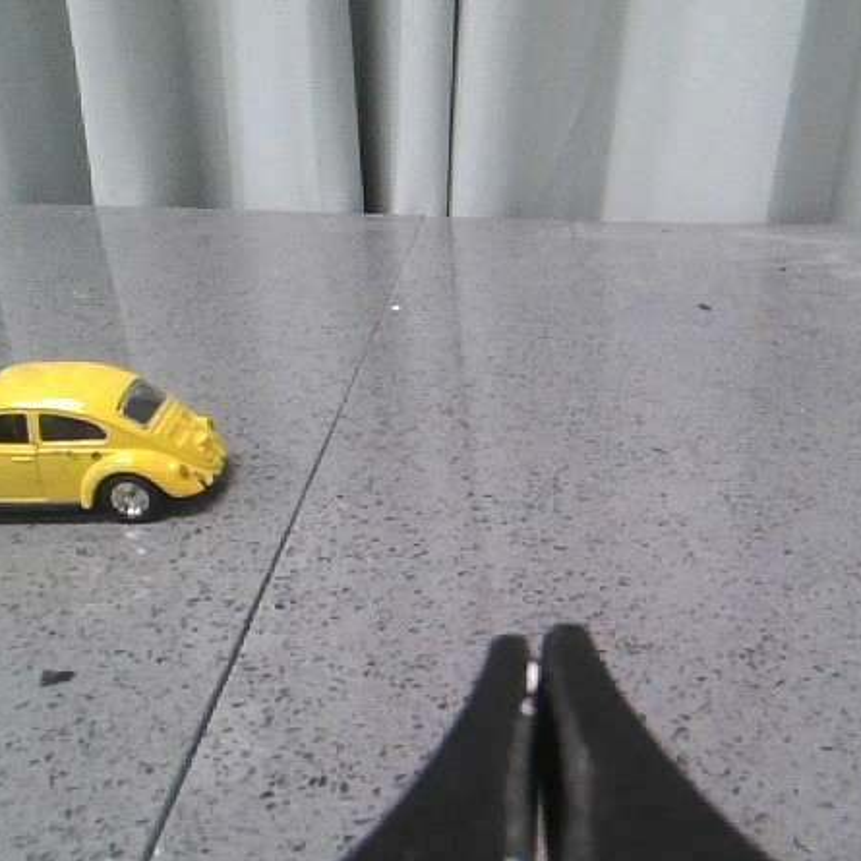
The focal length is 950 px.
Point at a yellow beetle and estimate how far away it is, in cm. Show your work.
Location: (84, 434)
Edges: (72, 362), (72, 502)
Apparent span = 502 - 362 = 140 px
Actual span: about 4.6 cm
Depth = focal length * actual span / apparent span = 950 * 4.6 / 140 = 31.2 cm
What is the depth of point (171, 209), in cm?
67.3
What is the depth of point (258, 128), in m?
0.660
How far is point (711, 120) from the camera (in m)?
0.656
